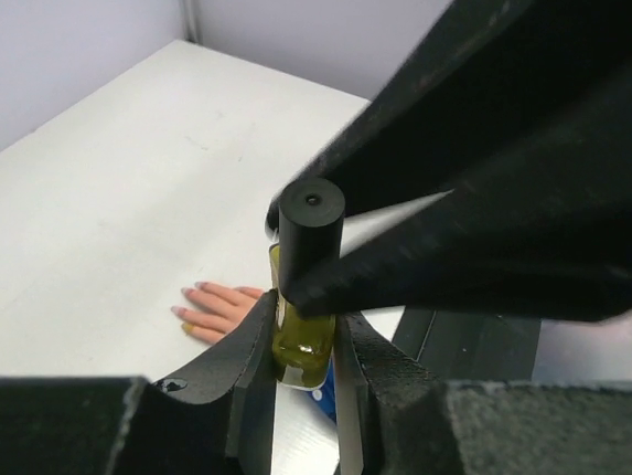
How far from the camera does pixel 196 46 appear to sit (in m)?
0.970

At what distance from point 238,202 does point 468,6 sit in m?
0.605

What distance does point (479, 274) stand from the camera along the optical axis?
95 millimetres

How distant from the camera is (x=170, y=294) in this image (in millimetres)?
558

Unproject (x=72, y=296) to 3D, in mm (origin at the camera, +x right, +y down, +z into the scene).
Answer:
(-313, 76, 546)

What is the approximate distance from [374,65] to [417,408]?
90.7 centimetres

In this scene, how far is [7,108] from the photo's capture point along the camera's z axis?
0.700m

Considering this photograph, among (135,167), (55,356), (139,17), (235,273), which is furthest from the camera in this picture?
(139,17)

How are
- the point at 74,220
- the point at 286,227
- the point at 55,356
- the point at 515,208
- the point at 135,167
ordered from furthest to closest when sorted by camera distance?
the point at 135,167 > the point at 74,220 > the point at 55,356 > the point at 286,227 > the point at 515,208

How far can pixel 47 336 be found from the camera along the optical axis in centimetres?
50.9

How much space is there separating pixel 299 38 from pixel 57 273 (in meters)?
0.642

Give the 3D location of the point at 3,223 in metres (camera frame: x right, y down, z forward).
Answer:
(-0.453, -0.020, 0.617)

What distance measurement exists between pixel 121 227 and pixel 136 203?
1.90 inches

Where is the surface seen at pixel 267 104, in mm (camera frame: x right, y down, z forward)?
(-94, -256, 842)

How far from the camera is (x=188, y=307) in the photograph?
546 mm

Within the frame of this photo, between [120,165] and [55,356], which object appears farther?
[120,165]

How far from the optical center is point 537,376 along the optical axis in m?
0.515

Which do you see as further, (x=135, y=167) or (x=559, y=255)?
(x=135, y=167)

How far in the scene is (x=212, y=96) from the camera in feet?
2.792

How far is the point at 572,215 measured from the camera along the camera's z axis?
0.217 ft

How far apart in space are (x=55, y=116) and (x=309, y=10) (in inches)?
20.28

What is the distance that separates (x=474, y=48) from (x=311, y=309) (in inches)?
2.54

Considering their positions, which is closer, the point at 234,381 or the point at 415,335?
the point at 234,381
